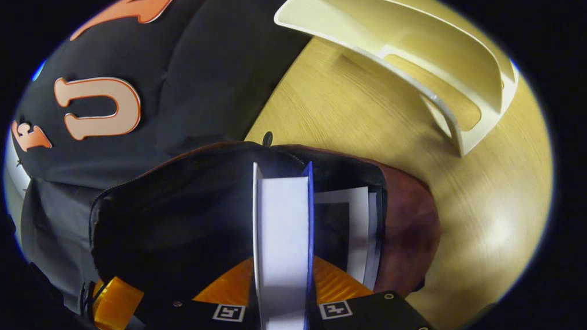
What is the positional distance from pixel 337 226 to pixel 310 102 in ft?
1.057

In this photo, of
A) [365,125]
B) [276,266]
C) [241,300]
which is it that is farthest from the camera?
[365,125]

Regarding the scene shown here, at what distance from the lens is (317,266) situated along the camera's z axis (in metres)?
0.112

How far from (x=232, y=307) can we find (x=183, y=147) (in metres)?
0.640

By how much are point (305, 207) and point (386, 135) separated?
0.234 m

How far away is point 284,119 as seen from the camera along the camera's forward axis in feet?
1.656

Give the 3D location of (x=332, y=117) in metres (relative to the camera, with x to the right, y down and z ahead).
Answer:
(0.082, -0.111, 0.368)

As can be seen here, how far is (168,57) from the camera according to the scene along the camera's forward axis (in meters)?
0.284

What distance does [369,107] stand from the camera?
0.297m

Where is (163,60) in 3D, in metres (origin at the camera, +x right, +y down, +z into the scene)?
(-0.288, -0.288, 0.284)

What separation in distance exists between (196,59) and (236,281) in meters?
0.482

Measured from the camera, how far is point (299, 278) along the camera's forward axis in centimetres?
9.4

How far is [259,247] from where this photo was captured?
0.100 meters

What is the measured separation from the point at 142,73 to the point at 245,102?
32.9cm

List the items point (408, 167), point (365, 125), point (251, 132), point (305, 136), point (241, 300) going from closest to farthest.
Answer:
point (241, 300), point (408, 167), point (365, 125), point (305, 136), point (251, 132)

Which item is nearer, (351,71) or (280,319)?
(280,319)

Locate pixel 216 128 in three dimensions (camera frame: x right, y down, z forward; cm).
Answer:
(-24.9, -13.9, 56.5)

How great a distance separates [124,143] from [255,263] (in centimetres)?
64.9

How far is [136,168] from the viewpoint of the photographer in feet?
1.765

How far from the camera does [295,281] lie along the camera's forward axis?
0.304 ft

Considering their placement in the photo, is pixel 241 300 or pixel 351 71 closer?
pixel 241 300

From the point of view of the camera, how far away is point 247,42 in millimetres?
351

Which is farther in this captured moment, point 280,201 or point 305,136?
point 305,136
